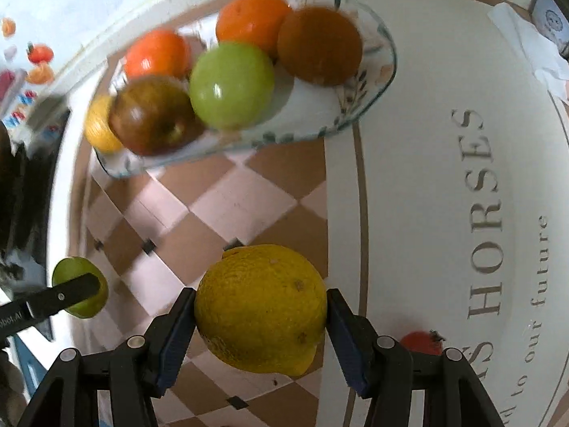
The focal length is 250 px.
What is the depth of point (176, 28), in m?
0.22
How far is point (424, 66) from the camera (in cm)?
12.7
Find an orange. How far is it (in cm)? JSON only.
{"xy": [161, 52], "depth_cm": 15.5}
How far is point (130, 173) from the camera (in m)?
0.18
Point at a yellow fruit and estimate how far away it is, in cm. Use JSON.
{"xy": [260, 303], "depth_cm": 8.4}
